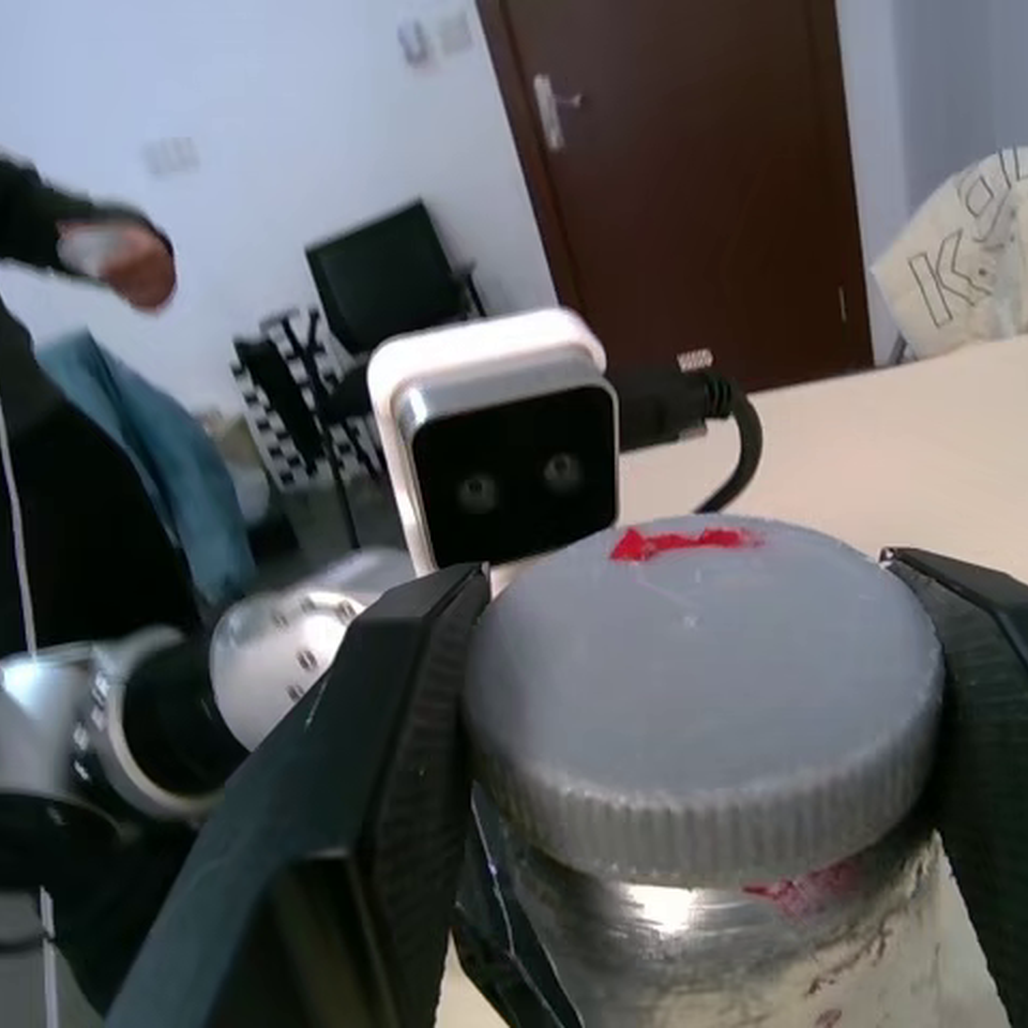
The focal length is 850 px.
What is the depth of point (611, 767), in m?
0.073
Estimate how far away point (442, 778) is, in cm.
7.6
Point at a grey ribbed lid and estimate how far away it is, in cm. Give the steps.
Location: (705, 694)
Edge pixels: (467, 702), (939, 702)
Apparent span = 939 − 467 = 472 px
Real span ≈ 4.5 cm
Depth = focal length × real span ÷ apparent span = 850 × 4.5 ÷ 472 = 8.1 cm
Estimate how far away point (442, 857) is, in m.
0.073
